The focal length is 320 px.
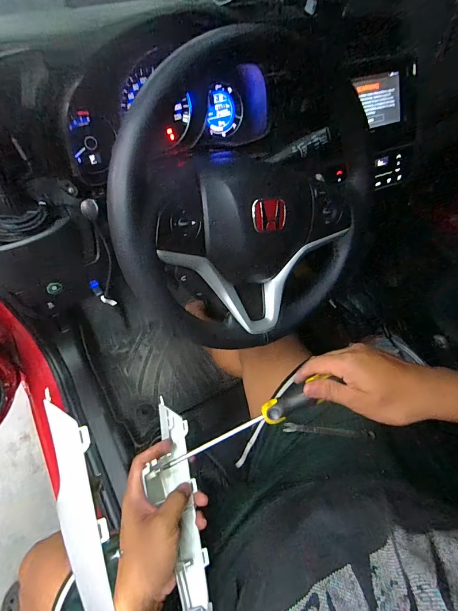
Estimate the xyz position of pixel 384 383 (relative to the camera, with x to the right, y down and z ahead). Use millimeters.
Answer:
(160, 80, 335)

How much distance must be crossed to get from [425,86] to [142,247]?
2.266 feet

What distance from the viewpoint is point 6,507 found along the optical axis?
98.8cm

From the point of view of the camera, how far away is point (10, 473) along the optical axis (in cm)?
102.7

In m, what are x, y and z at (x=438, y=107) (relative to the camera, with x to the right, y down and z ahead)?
(0.416, -0.392, 0.644)

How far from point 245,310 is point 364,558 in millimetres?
293

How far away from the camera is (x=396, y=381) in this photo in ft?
1.103

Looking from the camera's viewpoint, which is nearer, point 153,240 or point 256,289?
point 153,240

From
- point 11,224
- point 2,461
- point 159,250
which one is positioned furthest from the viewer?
point 2,461

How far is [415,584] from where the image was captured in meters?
0.251

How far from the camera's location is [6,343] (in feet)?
2.908

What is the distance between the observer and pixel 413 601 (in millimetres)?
248

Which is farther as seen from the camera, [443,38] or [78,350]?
[78,350]

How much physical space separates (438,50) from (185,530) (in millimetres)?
899

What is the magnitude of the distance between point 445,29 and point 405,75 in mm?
93

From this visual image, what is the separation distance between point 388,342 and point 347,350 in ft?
1.825

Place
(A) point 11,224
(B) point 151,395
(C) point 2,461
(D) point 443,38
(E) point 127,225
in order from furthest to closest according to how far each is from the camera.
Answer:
(C) point 2,461, (B) point 151,395, (D) point 443,38, (A) point 11,224, (E) point 127,225

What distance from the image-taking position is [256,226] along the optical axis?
0.398m

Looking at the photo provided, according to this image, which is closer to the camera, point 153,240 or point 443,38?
point 153,240

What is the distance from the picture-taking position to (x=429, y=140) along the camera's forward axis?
2.234 feet

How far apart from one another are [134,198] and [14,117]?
260 mm

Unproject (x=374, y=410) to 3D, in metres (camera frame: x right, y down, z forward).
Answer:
(0.153, 0.110, 0.342)

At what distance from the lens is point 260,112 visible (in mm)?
586
